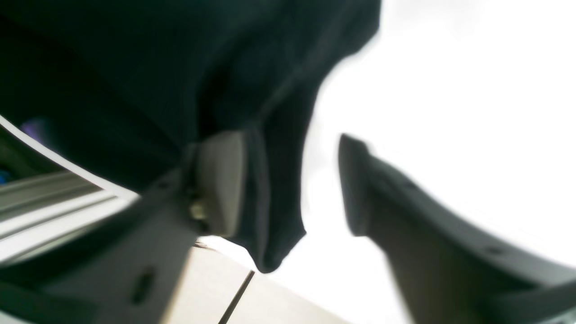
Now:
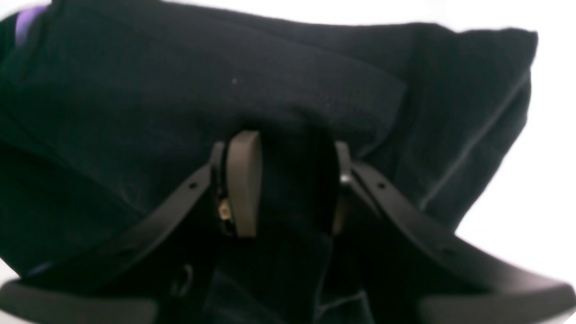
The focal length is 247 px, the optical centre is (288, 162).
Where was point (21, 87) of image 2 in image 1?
out of view
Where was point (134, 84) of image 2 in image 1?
out of view
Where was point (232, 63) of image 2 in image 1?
out of view
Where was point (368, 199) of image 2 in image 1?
on the gripper
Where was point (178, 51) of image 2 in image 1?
out of view
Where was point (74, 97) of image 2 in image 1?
out of view
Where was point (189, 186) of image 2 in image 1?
on the gripper
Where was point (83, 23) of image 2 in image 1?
out of view
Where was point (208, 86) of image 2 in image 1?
out of view
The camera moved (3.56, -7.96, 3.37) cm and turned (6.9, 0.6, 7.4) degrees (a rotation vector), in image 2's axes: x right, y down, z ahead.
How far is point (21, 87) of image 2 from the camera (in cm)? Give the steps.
In image 1: out of view, so can't triangulate
Depth by eye ≈ 13.0 cm
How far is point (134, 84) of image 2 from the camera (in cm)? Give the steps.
In image 1: out of view, so can't triangulate
Depth by eye ≈ 12.3 cm
